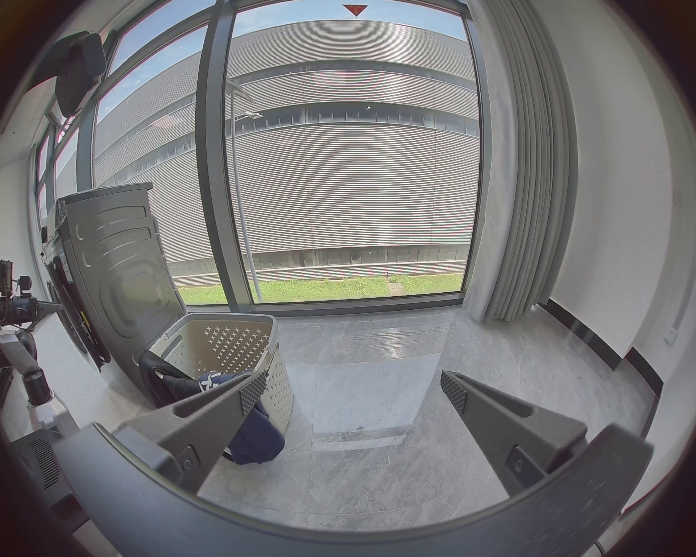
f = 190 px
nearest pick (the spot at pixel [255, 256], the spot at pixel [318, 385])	the spot at pixel [318, 385]
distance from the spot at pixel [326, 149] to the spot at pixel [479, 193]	90.8 cm
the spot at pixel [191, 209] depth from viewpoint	86.1 cm
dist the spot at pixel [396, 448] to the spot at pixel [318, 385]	36.5 cm
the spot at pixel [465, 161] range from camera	86.5 cm
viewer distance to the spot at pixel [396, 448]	44.8 cm
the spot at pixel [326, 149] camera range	82.4 cm
